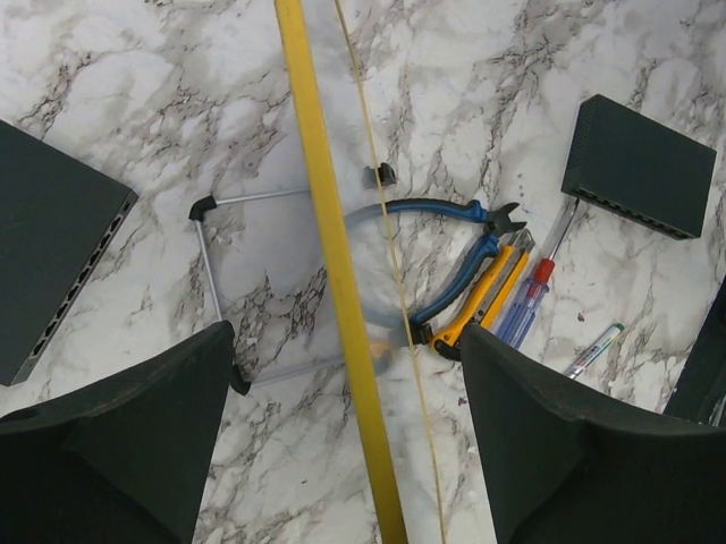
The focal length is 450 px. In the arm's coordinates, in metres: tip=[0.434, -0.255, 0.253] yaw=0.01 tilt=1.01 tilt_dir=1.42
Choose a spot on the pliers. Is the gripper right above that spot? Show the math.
Pliers: pixel (497, 223)
Spot straight below the gripper: (291, 332)
Error right in the image: about 0.183 m
Error up in the image: about 0.097 m
Image right, in the arm's axes = (cos(yaw), sin(yaw)) = (cos(0.01), sin(0.01)) = (1.000, 0.010)
Image up, in the arm's axes = (-sin(yaw), cos(yaw)) = (-0.010, 1.000)
Move = error right * image right + error up * image up = 0.183 * (1.000, 0.010) + 0.097 * (-0.010, 1.000) = (0.182, 0.099) m
New position = tip + move = (0.434, -0.255) + (0.182, 0.099) = (0.616, -0.156) m
Length of the move = sqrt(0.182^2 + 0.099^2) = 0.207 m
Lined up (within 0.02 m)? 0.207 >= 0.02, so no
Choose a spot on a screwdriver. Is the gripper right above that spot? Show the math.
Screwdriver: pixel (517, 322)
Spot straight below the gripper: (291, 332)
Error right in the image: about 0.203 m
Error up in the image: about 0.008 m
Image right, in the arm's axes = (cos(yaw), sin(yaw)) = (cos(0.01), sin(0.01)) = (1.000, 0.010)
Image up, in the arm's axes = (-sin(yaw), cos(yaw)) = (-0.010, 1.000)
Move = error right * image right + error up * image up = 0.203 * (1.000, 0.010) + 0.008 * (-0.010, 1.000) = (0.203, 0.010) m
New position = tip + move = (0.434, -0.255) + (0.203, 0.010) = (0.637, -0.245) m
Length of the move = sqrt(0.203^2 + 0.010^2) = 0.203 m
Lined up (within 0.02 m)? 0.203 >= 0.02, so no
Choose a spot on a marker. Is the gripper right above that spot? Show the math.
Marker: pixel (583, 362)
Spot straight below the gripper: (291, 332)
Error right in the image: about 0.283 m
Error up in the image: about -0.031 m
Image right, in the arm's axes = (cos(yaw), sin(yaw)) = (cos(0.01), sin(0.01)) = (1.000, 0.010)
Image up, in the arm's axes = (-sin(yaw), cos(yaw)) = (-0.010, 1.000)
Move = error right * image right + error up * image up = 0.283 * (1.000, 0.010) + (-0.031) * (-0.010, 1.000) = (0.283, -0.028) m
New position = tip + move = (0.434, -0.255) + (0.283, -0.028) = (0.717, -0.283) m
Length of the move = sqrt(0.283^2 + (-0.028)^2) = 0.284 m
Lined up (within 0.02 m)? 0.284 >= 0.02, so no
